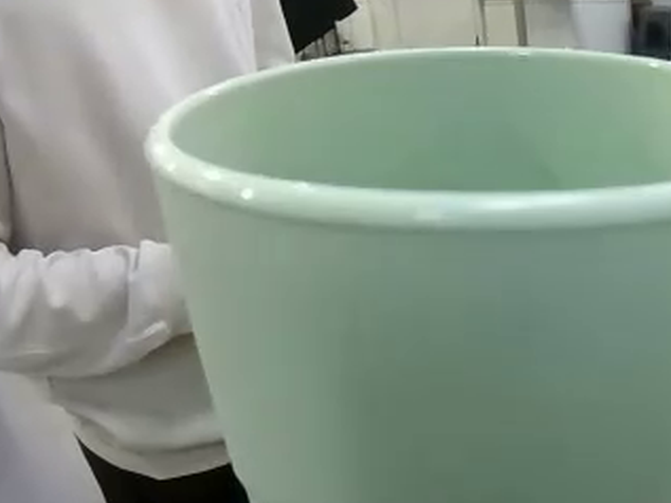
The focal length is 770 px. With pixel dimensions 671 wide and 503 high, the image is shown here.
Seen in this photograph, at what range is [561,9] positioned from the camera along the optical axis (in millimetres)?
3821

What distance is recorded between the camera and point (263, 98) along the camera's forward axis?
0.098 m

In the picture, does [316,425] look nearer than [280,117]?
Yes

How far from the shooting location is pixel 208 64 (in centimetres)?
66.5

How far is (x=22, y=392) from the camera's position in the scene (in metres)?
2.469

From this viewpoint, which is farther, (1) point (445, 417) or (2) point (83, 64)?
(2) point (83, 64)

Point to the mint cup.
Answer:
(485, 404)

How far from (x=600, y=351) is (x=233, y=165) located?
0.053 meters

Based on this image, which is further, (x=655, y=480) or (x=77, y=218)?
(x=77, y=218)

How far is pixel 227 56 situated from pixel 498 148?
605mm

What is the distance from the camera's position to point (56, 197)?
590mm

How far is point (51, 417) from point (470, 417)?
2484mm

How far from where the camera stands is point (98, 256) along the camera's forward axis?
0.581 meters

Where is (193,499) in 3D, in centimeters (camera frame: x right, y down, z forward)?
(-14.0, 23.1, 69.5)

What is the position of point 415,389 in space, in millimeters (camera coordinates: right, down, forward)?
(6, 11, 59)

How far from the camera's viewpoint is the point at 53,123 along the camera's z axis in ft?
1.869

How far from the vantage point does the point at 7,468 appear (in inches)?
82.82

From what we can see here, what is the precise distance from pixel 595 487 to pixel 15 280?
22.38 inches
